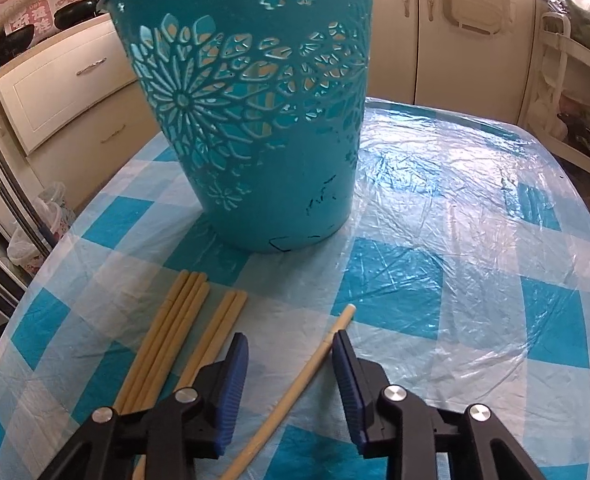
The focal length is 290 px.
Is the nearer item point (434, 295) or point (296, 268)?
point (434, 295)

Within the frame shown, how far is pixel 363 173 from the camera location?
212 millimetres

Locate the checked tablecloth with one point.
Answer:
(477,249)

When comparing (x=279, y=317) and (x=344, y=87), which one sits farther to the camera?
(x=279, y=317)

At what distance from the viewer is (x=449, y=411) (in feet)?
0.221

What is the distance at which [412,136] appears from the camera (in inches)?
9.84

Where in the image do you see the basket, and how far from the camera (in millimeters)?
(253, 122), 102 millimeters

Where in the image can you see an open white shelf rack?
(588, 114)

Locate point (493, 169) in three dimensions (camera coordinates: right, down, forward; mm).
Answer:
(179, -70, 209)

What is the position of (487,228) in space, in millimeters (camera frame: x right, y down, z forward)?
(131, -11, 163)

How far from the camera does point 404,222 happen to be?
6.81 inches

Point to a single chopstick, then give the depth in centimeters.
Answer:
(278, 416), 10.1 centimeters

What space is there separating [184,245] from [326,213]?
0.094 m

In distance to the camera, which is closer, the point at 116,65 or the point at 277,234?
the point at 277,234

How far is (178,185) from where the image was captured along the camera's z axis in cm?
23.0

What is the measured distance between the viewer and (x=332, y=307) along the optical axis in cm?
13.7

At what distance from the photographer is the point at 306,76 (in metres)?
0.093

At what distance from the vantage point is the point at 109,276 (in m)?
0.167

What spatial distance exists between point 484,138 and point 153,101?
0.304 meters

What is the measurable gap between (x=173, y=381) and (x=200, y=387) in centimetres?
5.1

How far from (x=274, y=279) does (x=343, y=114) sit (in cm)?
9.1

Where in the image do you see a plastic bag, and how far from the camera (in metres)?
(58,214), 0.581 metres
